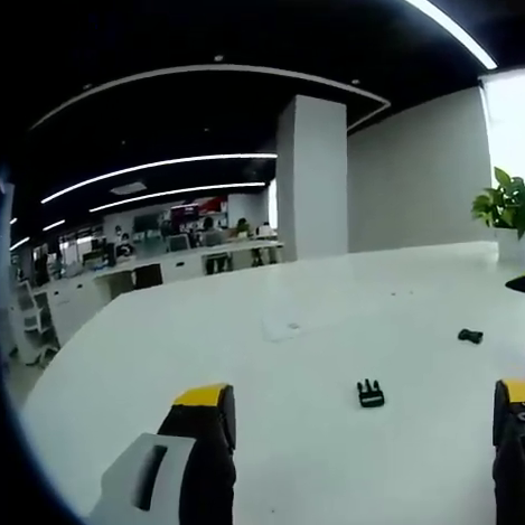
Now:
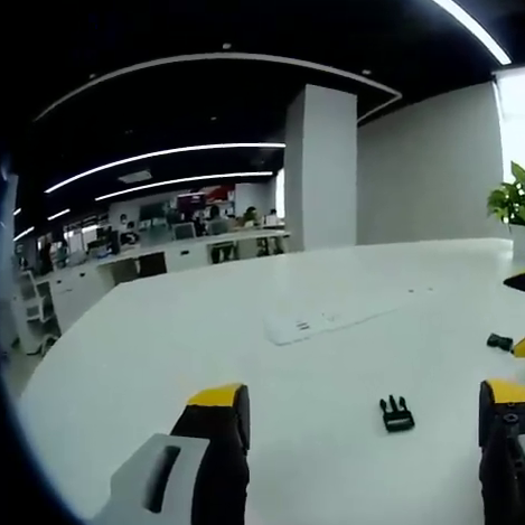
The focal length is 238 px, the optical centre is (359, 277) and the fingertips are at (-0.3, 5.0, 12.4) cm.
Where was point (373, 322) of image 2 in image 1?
[358, 322]
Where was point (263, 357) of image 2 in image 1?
[255, 359]
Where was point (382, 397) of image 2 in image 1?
[361, 387]
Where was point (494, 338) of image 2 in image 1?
[464, 333]
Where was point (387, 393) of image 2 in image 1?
[367, 383]
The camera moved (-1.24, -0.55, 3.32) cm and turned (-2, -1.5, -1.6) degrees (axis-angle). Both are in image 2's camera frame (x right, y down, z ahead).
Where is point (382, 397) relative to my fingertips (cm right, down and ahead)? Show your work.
Same point in image 1: (361, 387)
Lens distortion: too large to triangulate
Depth ≈ 16.0 cm
Right of the camera ≈ 1.7 cm
Down from the camera ≈ 9.0 cm
Offset = (right, down, depth) - fingertips = (1.7, 9.0, 16.0) - (-0.3, 5.0, 12.4) = (2.0, 4.0, 3.6) cm
Between the fingers? no
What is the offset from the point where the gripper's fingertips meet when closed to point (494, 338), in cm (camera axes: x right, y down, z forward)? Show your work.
Same point in image 1: (464, 333)
Lens distortion: too large to triangulate
Depth ≈ 22.3 cm
Right of the camera ≈ 14.7 cm
Down from the camera ≈ 6.7 cm
Offset = (right, down, depth) - fingertips = (14.7, 6.7, 22.3) - (-0.3, 5.0, 12.4) = (15.0, 1.7, 9.9) cm
Between the fingers? no
